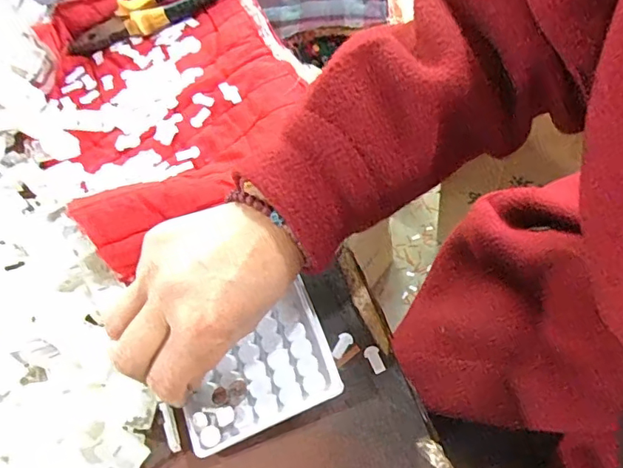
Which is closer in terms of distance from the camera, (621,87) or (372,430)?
(621,87)

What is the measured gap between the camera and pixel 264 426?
304mm

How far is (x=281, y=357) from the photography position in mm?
320

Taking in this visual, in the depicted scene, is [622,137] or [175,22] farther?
[175,22]

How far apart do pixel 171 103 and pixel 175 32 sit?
8.0 cm

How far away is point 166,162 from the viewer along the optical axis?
41.5cm

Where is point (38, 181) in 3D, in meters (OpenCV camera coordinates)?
(-0.201, -0.038, 0.421)

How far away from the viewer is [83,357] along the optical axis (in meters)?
0.345

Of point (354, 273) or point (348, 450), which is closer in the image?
point (348, 450)

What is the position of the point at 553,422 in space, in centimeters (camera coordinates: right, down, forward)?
(16.8, 13.1, 33.0)

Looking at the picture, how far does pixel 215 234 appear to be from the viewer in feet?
0.922

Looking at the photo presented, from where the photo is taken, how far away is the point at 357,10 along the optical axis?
791 millimetres

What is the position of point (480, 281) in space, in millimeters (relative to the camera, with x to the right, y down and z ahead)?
(145, 40, 422)

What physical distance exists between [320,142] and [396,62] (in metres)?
0.062

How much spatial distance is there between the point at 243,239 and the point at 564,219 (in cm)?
28.7

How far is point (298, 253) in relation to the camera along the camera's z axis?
28.7 centimetres

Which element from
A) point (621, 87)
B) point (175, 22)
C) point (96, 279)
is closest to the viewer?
point (621, 87)

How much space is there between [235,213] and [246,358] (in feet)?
0.312

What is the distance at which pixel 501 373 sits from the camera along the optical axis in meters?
0.362

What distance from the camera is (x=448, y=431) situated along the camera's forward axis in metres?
0.358

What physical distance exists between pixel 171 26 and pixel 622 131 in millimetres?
388

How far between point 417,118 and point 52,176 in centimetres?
28.7

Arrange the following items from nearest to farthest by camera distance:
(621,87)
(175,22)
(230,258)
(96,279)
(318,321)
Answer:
(621,87), (230,258), (318,321), (96,279), (175,22)
